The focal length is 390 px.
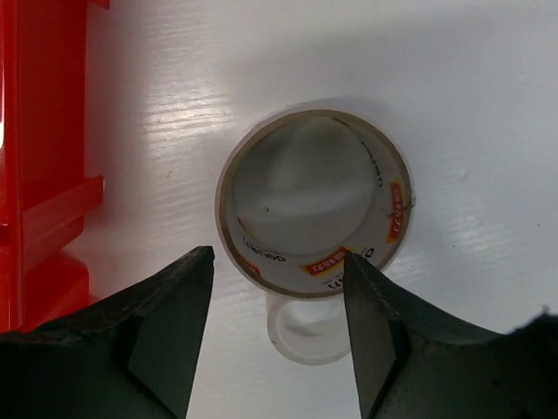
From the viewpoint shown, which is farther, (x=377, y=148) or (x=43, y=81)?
(x=377, y=148)

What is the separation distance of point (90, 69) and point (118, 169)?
48 mm

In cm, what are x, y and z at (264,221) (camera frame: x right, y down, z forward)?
(-0.8, 0.7, 20.7)

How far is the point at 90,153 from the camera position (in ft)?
0.63

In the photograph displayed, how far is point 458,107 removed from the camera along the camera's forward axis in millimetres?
198

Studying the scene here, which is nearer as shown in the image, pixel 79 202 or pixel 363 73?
pixel 79 202

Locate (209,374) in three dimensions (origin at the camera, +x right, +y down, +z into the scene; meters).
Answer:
(-0.041, 0.098, 0.230)

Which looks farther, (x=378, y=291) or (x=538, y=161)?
(x=538, y=161)

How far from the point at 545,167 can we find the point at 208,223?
0.616 ft

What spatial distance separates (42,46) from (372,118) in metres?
0.14

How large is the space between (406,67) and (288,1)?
2.57 inches

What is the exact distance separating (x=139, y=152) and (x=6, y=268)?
0.09 metres

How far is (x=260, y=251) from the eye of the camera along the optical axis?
0.19 metres

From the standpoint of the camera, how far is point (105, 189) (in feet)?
0.65

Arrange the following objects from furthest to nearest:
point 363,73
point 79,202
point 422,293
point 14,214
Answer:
point 422,293 → point 363,73 → point 79,202 → point 14,214

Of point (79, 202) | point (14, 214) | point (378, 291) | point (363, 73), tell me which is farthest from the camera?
point (363, 73)

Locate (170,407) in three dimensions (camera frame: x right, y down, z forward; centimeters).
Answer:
(-2.8, 5.1, 10.0)

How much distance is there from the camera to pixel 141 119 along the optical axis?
0.19m

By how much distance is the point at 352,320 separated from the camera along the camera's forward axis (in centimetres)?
12.0

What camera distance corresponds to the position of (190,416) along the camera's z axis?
23.7 cm

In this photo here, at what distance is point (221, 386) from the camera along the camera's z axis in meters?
0.23

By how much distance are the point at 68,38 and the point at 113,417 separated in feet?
0.48

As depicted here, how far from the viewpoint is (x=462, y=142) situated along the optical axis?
7.99 inches
